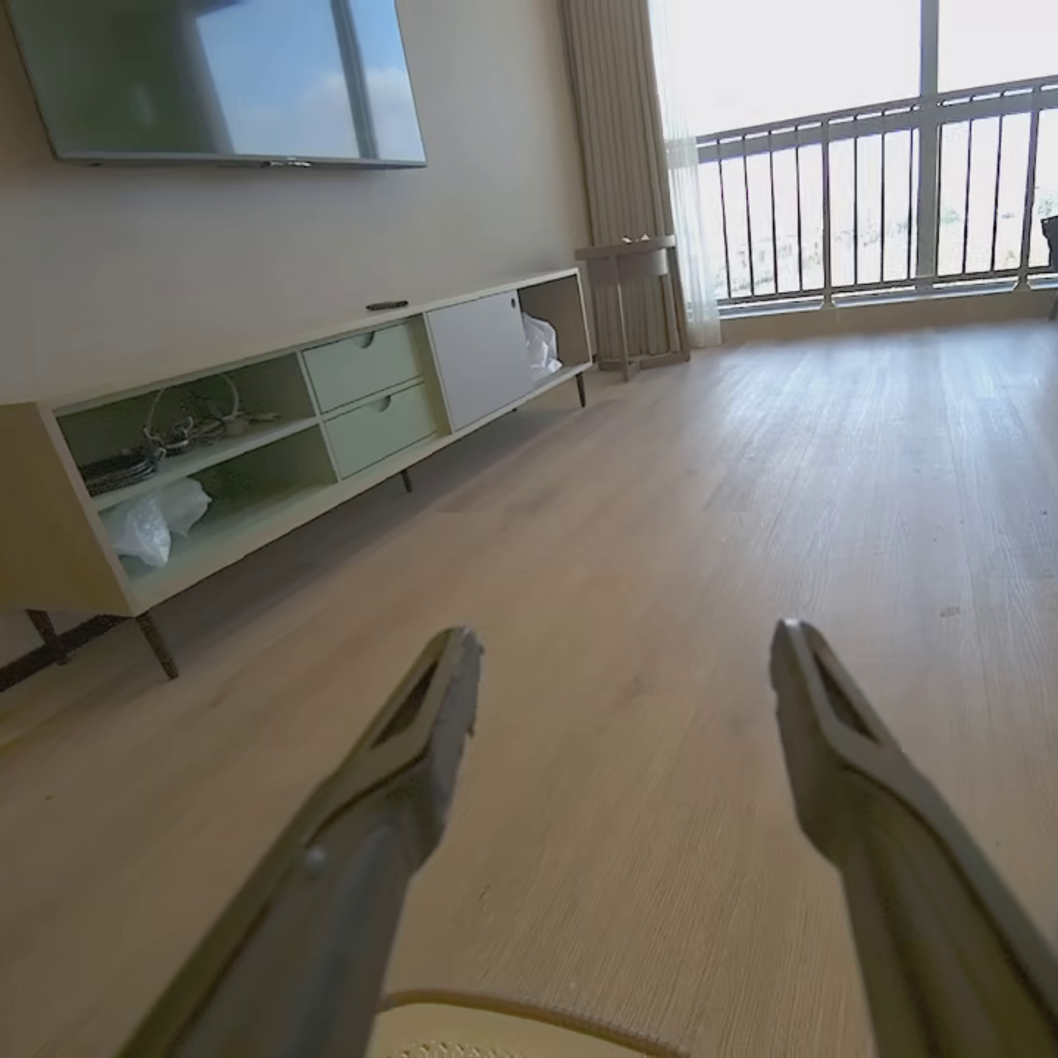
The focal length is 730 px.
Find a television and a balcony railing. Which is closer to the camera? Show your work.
Television: pixel (225, 83), depth ≈ 157.5 cm
Balcony railing: pixel (832, 229), depth ≈ 325.9 cm
Compare the depths: 157.5 < 325.9
Closer to the camera: television
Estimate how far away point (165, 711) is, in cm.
120.7
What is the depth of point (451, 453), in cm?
244.5
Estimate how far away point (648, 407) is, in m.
2.62
